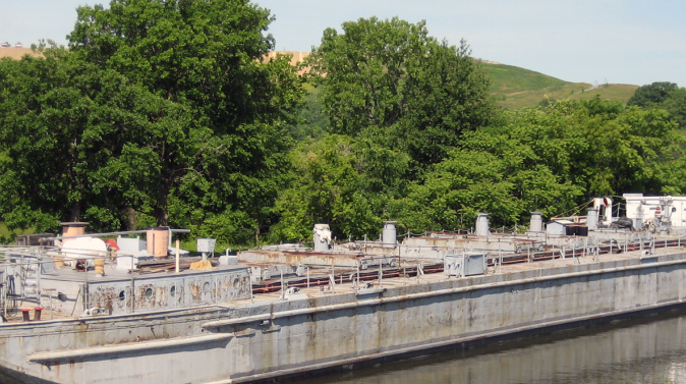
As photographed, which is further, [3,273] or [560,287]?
[560,287]

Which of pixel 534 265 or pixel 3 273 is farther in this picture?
pixel 534 265

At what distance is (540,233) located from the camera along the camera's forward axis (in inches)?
2201

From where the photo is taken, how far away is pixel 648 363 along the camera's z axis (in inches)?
1598

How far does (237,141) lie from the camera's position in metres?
56.2

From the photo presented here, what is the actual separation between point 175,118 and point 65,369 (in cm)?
2565

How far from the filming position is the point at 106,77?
5006 centimetres

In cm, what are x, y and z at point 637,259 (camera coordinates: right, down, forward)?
(1456, 332, 5092)

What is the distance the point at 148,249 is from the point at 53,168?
616 inches

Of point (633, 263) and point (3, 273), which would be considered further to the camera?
point (633, 263)

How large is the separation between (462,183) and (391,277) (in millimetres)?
23007

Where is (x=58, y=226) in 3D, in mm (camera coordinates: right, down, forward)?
(-13888, 1690, 49490)

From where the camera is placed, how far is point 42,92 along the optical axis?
160 feet

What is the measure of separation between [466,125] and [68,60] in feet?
103

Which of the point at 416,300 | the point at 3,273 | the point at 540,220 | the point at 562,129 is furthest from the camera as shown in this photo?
the point at 562,129

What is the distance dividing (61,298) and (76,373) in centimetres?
254

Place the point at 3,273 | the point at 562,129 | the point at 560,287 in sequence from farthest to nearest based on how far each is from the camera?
the point at 562,129 > the point at 560,287 > the point at 3,273

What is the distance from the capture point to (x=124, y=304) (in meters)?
29.9

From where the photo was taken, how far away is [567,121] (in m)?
77.2

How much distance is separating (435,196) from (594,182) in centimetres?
1768

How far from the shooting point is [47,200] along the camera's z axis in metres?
50.1

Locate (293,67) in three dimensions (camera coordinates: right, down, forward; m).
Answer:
(-3.18, -7.98, 65.50)

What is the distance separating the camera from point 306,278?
120 ft
